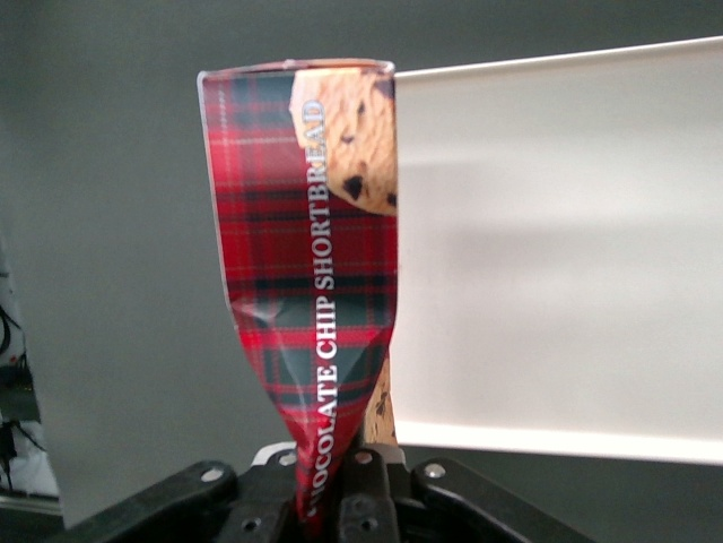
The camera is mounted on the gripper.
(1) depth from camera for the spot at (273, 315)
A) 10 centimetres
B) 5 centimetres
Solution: A
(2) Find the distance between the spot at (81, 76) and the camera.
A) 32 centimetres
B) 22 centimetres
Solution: A
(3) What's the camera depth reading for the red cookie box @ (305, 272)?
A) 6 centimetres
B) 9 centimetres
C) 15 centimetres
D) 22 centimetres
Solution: B
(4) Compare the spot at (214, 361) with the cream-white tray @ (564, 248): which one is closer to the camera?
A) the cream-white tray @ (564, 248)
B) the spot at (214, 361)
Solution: A
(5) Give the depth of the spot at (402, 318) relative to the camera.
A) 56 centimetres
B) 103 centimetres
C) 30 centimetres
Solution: C
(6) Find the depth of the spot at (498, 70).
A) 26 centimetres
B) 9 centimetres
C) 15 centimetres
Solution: A
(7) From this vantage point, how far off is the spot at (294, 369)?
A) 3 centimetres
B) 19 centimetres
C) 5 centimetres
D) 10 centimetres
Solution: D
